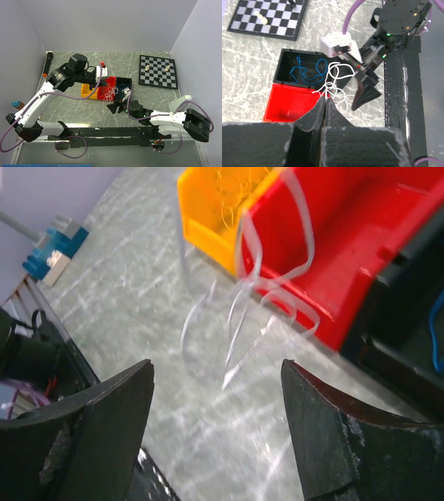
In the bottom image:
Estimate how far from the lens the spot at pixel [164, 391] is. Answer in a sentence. The spot at pixel [164, 391] sits about 11.8 in away.
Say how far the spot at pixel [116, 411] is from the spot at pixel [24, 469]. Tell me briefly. ~1.6 in
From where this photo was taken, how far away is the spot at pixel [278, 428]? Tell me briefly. About 9.0 in from the camera.
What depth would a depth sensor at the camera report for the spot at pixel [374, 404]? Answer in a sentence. That's 8.0 in.
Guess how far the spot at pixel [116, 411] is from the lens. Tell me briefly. 3.9 in or so.
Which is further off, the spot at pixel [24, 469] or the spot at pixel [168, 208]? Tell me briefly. The spot at pixel [168, 208], by depth.
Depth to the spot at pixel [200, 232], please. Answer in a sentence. It's 11.9 in away.
